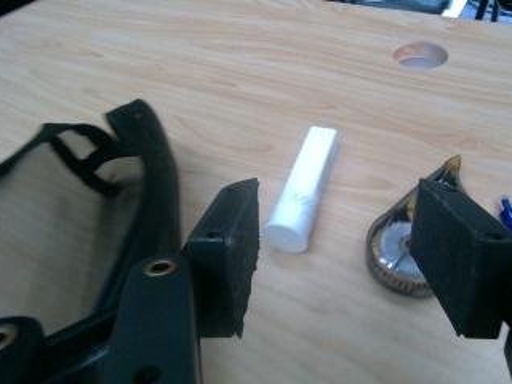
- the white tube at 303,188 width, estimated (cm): 2.2
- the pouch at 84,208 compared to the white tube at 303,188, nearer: white tube
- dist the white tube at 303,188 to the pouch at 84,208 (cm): 15.7
